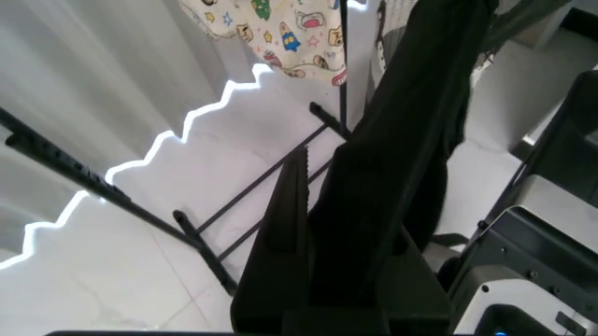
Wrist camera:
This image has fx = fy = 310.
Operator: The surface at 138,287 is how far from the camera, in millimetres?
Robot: The depth is 1047 millimetres.
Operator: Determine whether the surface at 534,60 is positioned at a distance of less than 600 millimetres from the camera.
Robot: No
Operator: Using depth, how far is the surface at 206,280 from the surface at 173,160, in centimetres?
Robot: It's about 53.0 centimetres.
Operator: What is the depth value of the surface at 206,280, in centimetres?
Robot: Somewhere near 104.4 centimetres.
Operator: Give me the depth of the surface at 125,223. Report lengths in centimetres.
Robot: Close to 116.7 centimetres.
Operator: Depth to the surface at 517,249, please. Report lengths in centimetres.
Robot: It's roughly 35.1 centimetres from the lens.
